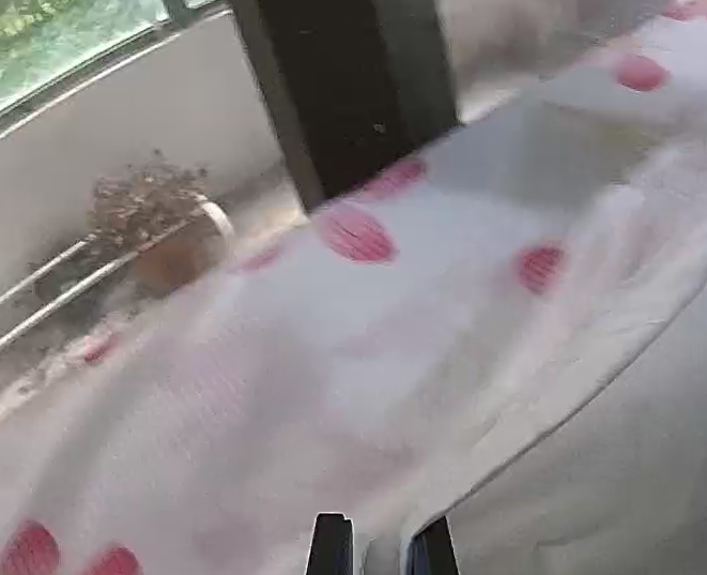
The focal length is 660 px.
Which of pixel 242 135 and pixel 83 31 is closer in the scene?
pixel 83 31

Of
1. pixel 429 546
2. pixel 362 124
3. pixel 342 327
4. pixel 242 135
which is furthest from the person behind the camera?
pixel 242 135

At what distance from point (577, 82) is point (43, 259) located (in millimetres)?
1483

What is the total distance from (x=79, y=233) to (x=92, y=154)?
202 mm

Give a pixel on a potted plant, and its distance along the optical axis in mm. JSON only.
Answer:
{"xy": [162, 217], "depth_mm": 1428}

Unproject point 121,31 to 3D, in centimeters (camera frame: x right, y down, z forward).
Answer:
(-59.5, -66.9, 154.2)

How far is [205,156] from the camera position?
1670 mm

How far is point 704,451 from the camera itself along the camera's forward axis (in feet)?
0.552

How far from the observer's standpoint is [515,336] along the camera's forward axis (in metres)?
0.224

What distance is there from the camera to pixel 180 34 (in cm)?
151.0

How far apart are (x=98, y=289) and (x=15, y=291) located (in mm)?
230

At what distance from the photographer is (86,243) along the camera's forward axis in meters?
1.514

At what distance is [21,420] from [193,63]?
1.472 m

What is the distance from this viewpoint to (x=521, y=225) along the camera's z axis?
0.885 feet

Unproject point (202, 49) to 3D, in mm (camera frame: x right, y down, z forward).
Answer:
(-379, -603, 1560)

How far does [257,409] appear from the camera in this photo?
22.7 centimetres

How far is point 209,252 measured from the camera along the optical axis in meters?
1.465

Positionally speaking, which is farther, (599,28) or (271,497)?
(599,28)
